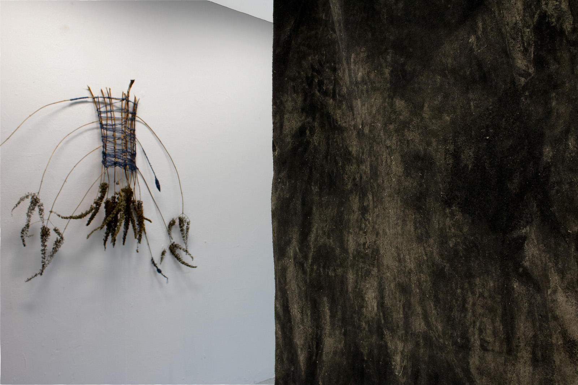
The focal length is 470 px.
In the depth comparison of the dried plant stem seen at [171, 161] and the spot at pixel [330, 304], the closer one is the spot at pixel [330, 304].
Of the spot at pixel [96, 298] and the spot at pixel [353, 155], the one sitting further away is the spot at pixel [96, 298].
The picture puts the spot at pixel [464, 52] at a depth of 0.80 metres.
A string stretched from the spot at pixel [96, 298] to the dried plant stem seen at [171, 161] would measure 0.58 metres.
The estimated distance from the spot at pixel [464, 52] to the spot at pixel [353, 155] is 0.26 metres.
